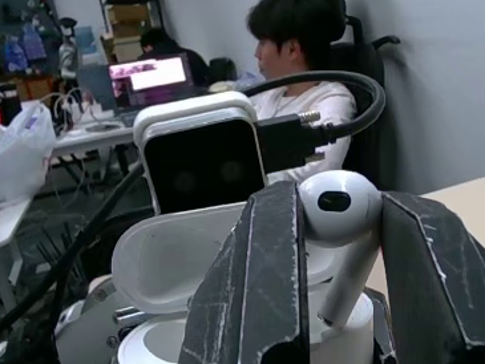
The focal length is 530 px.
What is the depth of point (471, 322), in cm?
6.2
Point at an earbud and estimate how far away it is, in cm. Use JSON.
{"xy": [340, 201], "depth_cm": 9.7}
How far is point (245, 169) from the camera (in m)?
0.194
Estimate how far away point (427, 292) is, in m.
0.070
